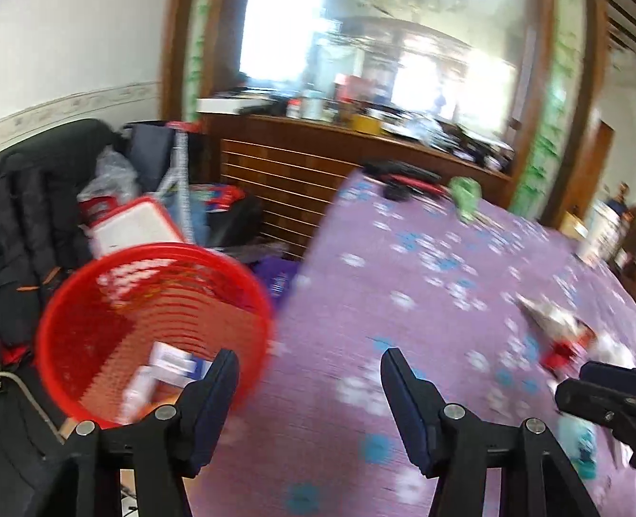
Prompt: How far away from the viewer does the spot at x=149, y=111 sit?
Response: 1.229 metres

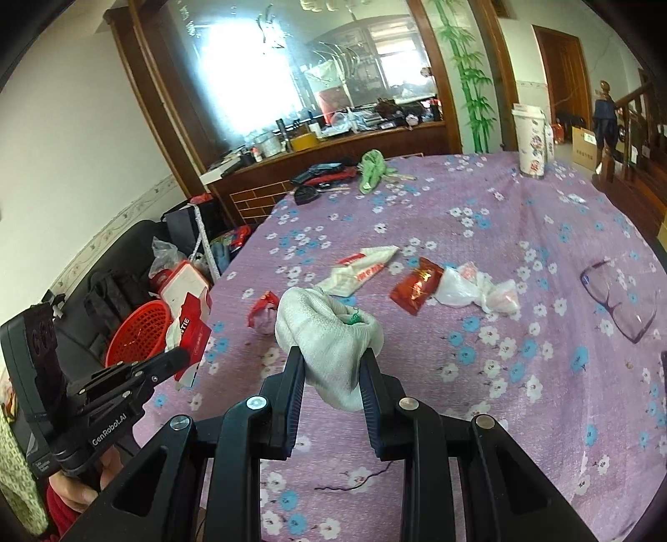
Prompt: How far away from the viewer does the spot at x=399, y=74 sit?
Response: 0.711 metres

